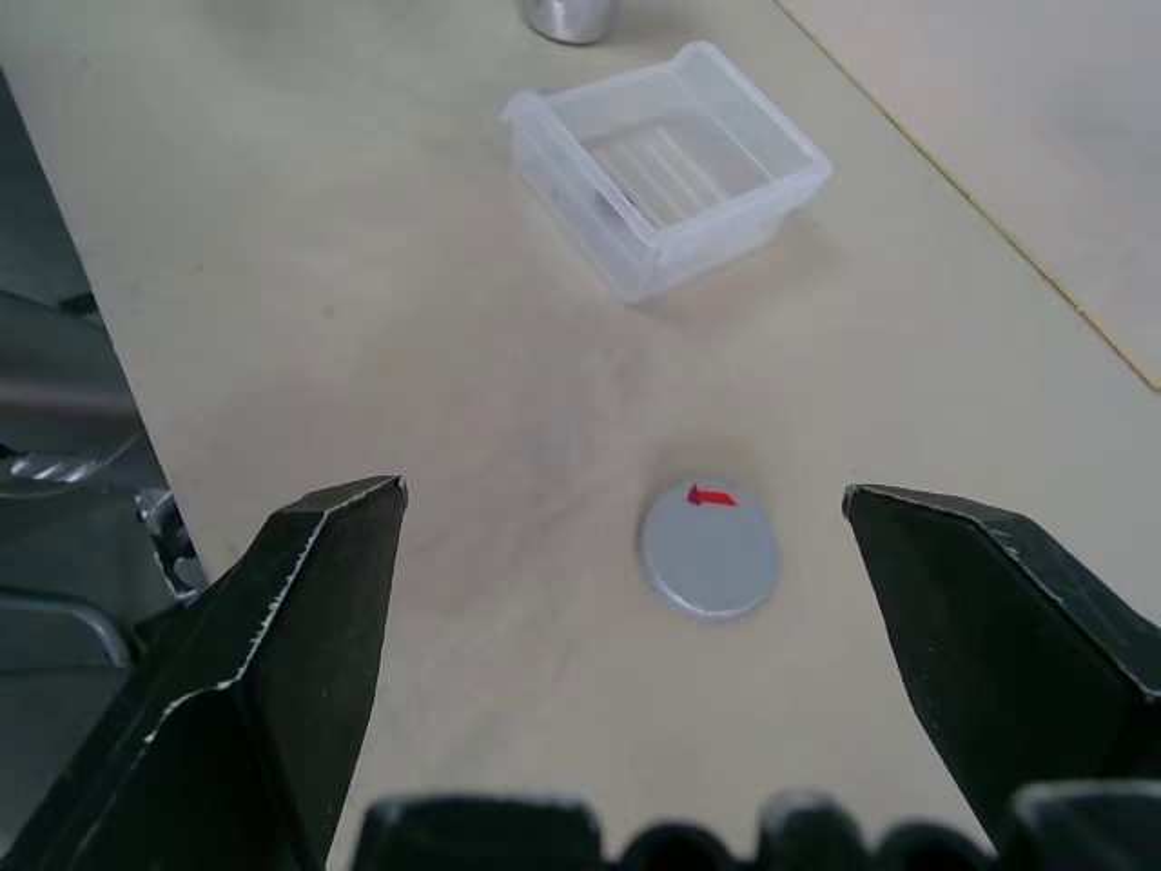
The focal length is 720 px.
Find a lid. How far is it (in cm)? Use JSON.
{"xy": [708, 550], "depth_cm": 25.1}
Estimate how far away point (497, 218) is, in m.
0.312
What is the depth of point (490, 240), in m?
0.305
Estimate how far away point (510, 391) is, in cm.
27.2
